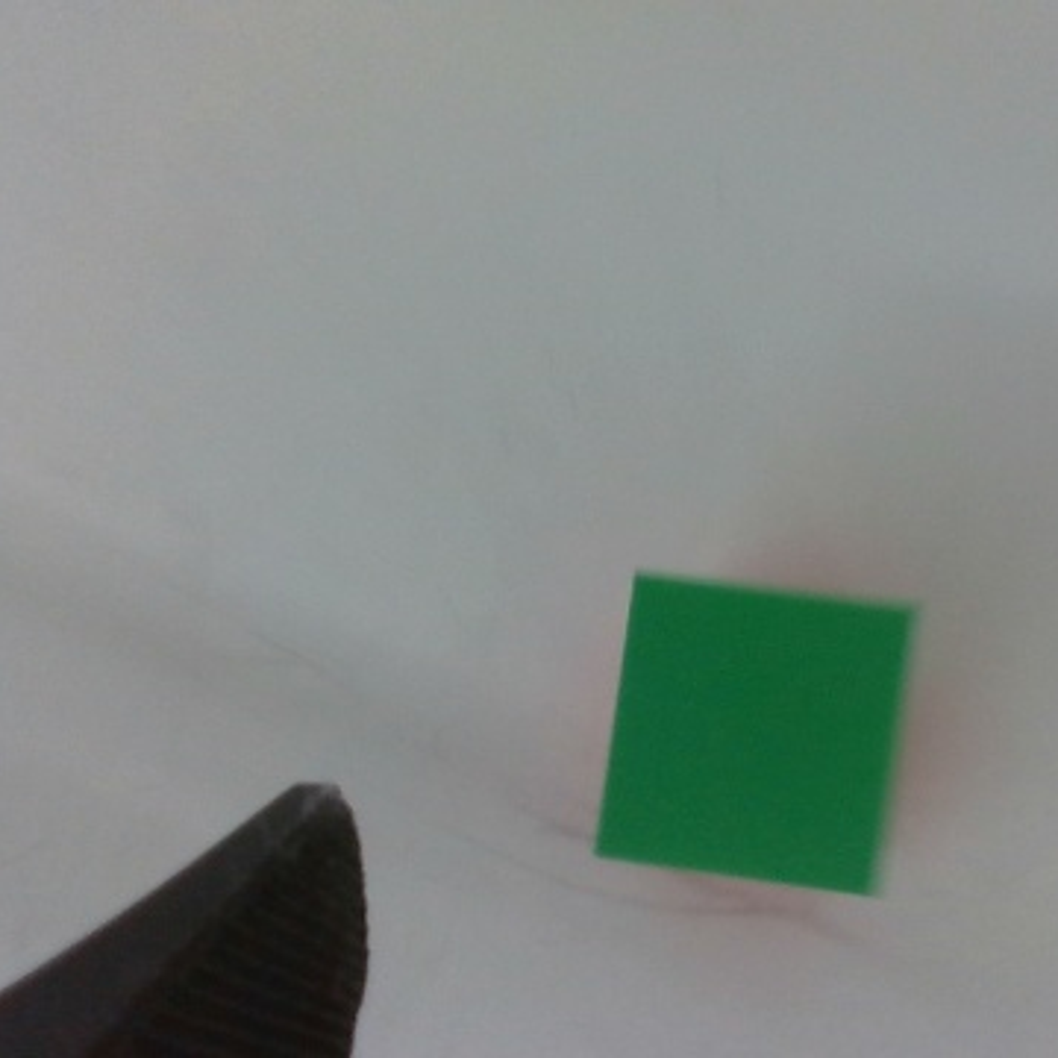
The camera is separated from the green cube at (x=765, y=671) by 23.3 centimeters.
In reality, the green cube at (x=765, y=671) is 4.8 centimeters wide.
